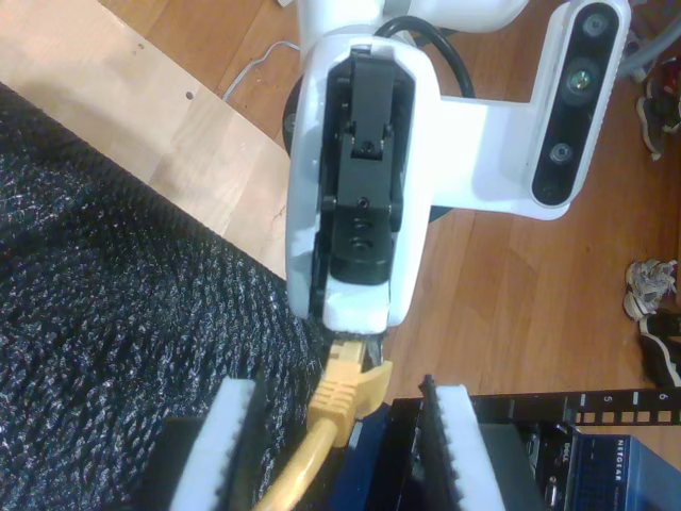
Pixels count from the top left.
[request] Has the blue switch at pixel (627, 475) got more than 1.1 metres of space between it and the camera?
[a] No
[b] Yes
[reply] [a] No
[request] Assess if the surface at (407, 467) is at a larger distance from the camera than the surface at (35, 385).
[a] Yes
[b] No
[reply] [a] Yes
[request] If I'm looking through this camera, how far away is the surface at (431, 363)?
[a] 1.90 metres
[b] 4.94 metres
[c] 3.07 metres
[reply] [a] 1.90 metres
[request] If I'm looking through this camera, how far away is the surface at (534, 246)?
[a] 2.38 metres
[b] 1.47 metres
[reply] [a] 2.38 metres
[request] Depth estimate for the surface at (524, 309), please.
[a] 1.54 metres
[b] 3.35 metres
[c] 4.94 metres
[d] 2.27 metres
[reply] [d] 2.27 metres
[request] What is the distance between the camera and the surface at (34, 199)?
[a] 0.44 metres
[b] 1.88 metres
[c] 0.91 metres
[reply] [a] 0.44 metres
